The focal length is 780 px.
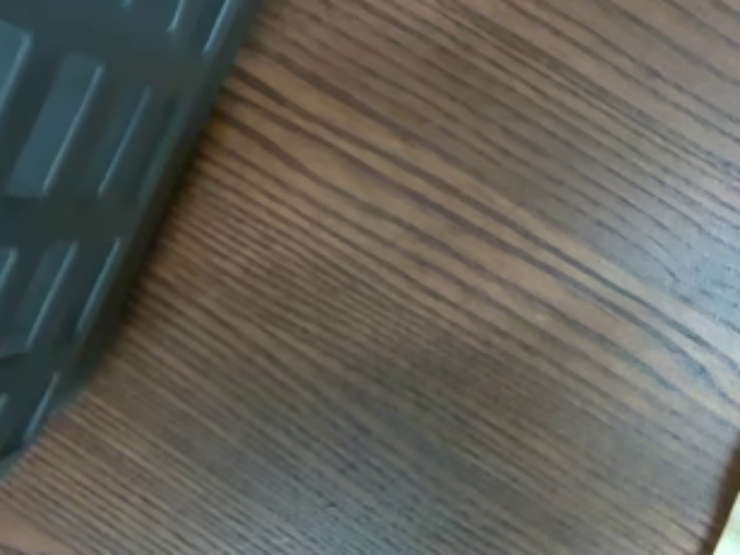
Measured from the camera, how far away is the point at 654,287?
213mm

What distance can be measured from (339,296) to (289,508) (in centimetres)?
6.6

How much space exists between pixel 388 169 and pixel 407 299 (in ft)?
0.123

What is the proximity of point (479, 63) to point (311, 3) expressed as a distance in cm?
5.1

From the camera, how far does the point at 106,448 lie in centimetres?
24.9

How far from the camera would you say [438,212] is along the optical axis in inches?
8.86

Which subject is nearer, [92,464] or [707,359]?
[707,359]

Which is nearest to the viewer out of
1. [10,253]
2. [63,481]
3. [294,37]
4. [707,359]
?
[10,253]

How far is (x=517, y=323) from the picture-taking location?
0.221m

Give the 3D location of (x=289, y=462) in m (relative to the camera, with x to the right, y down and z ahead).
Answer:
(-0.024, 0.056, 0.237)

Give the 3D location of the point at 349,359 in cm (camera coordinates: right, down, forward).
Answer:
(-0.5, 2.4, 23.2)

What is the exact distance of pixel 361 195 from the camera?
0.229 meters

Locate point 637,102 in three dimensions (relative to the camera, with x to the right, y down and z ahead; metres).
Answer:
(0.075, -0.049, 0.213)

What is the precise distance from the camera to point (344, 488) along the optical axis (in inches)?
9.19

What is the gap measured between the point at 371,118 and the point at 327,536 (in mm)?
124

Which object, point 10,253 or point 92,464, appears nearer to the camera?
point 10,253

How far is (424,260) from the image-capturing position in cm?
22.6

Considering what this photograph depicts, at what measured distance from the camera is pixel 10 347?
16.8 centimetres

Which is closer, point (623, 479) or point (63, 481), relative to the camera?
point (623, 479)

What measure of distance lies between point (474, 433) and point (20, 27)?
0.157m

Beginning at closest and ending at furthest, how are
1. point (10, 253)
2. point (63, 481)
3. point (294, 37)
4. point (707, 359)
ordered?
point (10, 253) < point (707, 359) < point (294, 37) < point (63, 481)

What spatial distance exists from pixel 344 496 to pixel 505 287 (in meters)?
0.079

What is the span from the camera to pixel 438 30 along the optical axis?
22.3 cm
